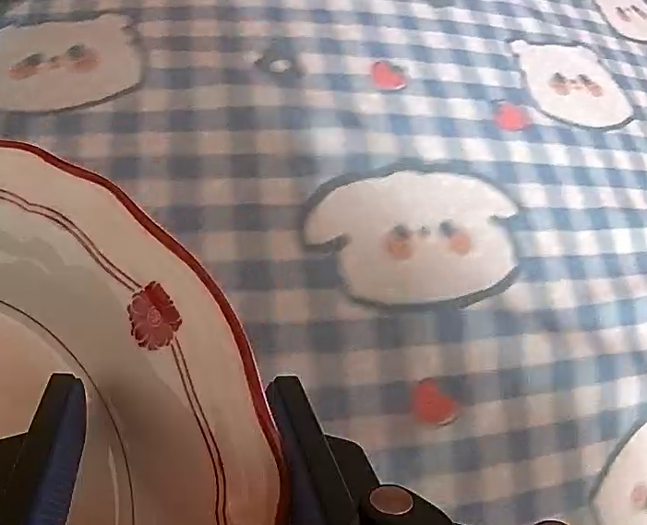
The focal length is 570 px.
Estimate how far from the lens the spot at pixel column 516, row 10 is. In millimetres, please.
378
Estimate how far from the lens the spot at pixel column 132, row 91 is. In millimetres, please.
276
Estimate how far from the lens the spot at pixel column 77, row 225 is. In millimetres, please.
113
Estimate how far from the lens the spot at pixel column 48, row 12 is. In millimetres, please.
291
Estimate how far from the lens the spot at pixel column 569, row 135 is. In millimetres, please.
331
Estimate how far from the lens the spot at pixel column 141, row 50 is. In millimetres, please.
290
